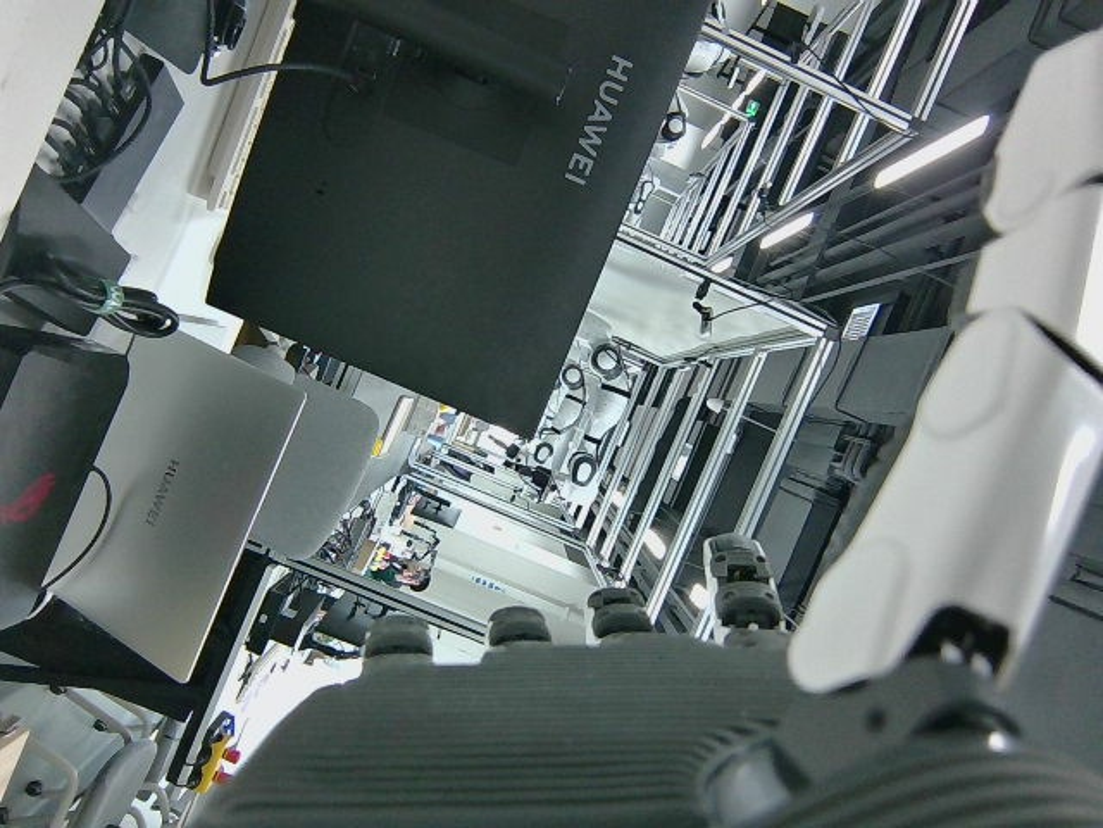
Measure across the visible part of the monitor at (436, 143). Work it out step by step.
Actual size ≈ 31.3 cm
Edges: (277, 79), (620, 219)
Size in the image = √((620 - 277)² + (219 - 79)²) = 370 px
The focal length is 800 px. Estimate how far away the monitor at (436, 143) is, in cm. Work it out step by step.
Distance from the camera = focal length × actual size / size in the image = 800 × 31.3 / 370 = 67.7 cm
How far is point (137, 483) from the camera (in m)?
0.824
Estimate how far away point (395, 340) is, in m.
0.690
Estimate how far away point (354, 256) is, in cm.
68.4
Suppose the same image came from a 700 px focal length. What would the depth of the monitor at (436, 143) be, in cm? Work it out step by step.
Distance from the camera = focal length × actual size / size in the image = 700 × 31.3 / 370 = 59.2 cm
